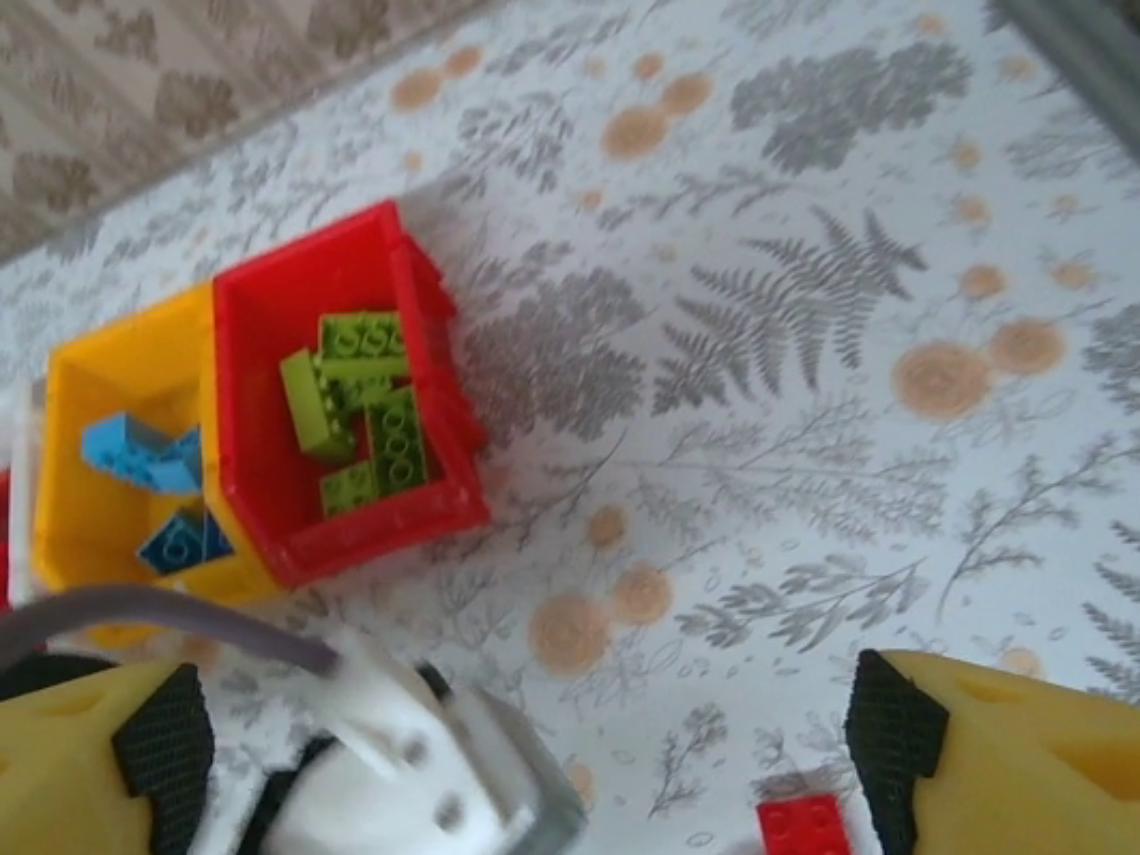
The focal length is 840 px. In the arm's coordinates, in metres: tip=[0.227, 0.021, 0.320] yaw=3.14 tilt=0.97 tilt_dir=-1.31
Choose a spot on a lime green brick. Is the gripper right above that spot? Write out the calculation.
Lime green brick: at (351, 488)
Spot straight below the gripper: (783, 774)
Gap right in the image ≈ -0.205 m
Gap up in the image ≈ 0.149 m
Image right, in the arm's axes = (cos(yaw), sin(yaw)) = (cos(3.14), sin(3.14)) = (-1.000, 0.002)
Image up, in the arm's axes = (-sin(yaw), cos(yaw)) = (-0.002, -1.000)
Move = gap right × image right + gap up × image up = -0.205 × (-1.000, 0.002) + 0.149 × (-0.002, -1.000) = (0.205, -0.149) m
Goal = tip + move = (0.227, 0.021) + (0.205, -0.149) = (0.432, -0.128) m
Distance to move = √(0.205² + (-0.149)²) = 0.253 m
Lined up (within 0.02 m)? 0.253 ≥ 0.02, so no
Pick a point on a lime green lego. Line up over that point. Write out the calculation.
Lime green lego: at (323, 435)
Spot straight below the gripper: (783, 774)
Gap right in the image ≈ -0.217 m
Gap up in the image ≈ 0.178 m
Image right, in the arm's axes = (cos(yaw), sin(yaw)) = (cos(3.14), sin(3.14)) = (-1.000, 0.002)
Image up, in the arm's axes = (-sin(yaw), cos(yaw)) = (-0.002, -1.000)
Move = gap right × image right + gap up × image up = -0.217 × (-1.000, 0.002) + 0.178 × (-0.002, -1.000) = (0.217, -0.178) m
Goal = tip + move = (0.227, 0.021) + (0.217, -0.178) = (0.444, -0.157) m
Distance to move = √(0.217² + (-0.178)²) = 0.281 m
Lined up to begin with (within 0.02 m)? 0.281 ≥ 0.02, so no
